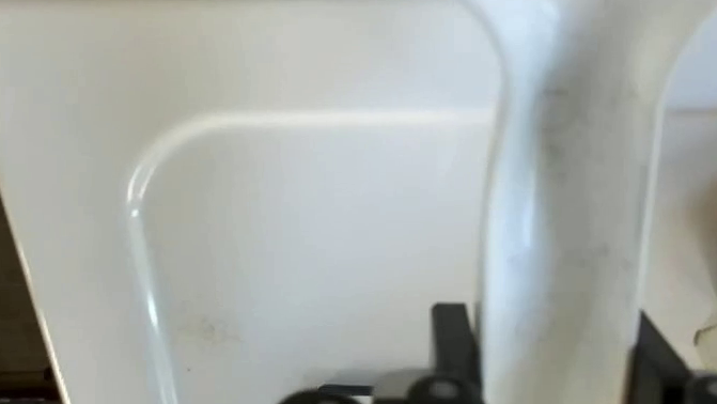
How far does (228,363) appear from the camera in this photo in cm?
28.0

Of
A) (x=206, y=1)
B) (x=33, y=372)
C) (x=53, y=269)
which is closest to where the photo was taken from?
(x=206, y=1)

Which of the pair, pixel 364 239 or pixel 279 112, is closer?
pixel 279 112

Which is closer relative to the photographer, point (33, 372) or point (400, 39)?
point (400, 39)

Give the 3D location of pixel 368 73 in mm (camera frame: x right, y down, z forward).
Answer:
(3, -37, 229)

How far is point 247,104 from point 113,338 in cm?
9.9

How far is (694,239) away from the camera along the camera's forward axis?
26.1 centimetres

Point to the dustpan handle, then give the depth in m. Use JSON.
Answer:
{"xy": [572, 202], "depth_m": 0.152}

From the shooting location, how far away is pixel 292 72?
0.228m

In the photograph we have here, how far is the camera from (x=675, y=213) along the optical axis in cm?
25.6

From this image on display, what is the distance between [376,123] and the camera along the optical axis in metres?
0.237

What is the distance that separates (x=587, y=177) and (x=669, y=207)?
120 mm

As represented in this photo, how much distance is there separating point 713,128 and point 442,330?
5.48 inches

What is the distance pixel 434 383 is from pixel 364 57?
12.4 cm

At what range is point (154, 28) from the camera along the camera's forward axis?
22.1cm

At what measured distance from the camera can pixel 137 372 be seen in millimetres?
279

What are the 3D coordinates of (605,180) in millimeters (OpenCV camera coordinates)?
(47, -4, 150)

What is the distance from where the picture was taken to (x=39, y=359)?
144.8 cm
